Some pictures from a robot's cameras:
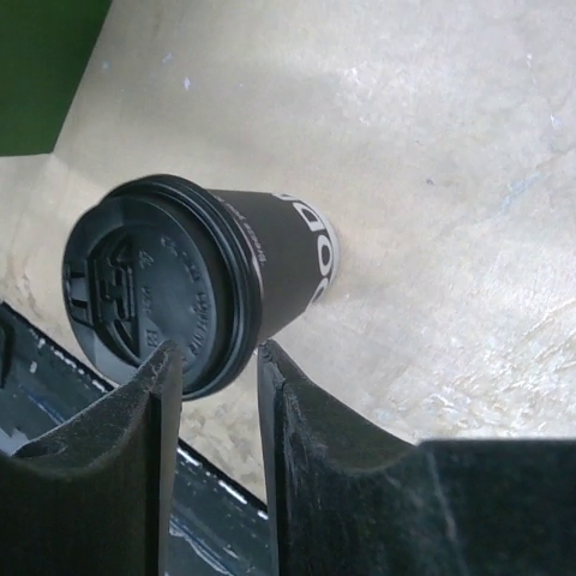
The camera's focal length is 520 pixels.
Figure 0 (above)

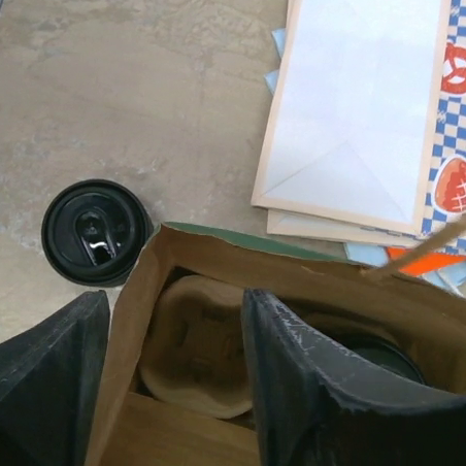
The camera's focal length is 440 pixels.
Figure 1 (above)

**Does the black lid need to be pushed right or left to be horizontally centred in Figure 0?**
Right.

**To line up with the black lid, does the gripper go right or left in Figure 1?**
Left.

